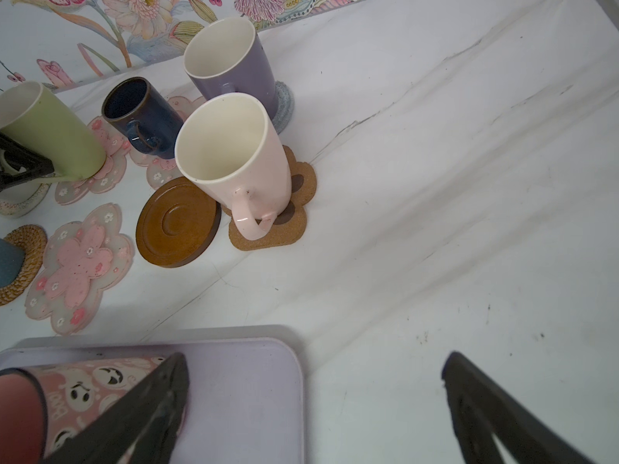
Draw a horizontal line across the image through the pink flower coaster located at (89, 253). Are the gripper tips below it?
Yes.
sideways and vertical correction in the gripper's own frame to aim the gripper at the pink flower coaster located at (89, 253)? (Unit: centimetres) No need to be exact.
The alignment correction needed for the pink flower coaster located at (89, 253) in the gripper's frame is 29 cm left and 10 cm down.
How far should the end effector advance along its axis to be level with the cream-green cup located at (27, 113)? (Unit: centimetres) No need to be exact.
I'd say 26 cm.
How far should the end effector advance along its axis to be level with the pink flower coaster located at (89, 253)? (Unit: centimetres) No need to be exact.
I'd say 22 cm.
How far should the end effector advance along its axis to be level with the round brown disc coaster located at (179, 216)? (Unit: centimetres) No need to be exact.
I'd say 22 cm.
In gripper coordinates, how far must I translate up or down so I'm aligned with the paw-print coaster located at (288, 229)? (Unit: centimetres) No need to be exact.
The TCP, moving up or down in the gripper's own frame to center on the paw-print coaster located at (288, 229), needs to go 5 cm down.
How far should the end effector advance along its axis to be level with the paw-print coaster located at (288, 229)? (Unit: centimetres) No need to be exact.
I'd say 18 cm.
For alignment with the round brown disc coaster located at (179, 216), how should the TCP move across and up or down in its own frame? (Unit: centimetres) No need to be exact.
Move the gripper 16 cm left and 5 cm down.
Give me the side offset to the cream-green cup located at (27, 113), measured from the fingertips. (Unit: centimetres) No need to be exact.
Approximately 33 cm left.
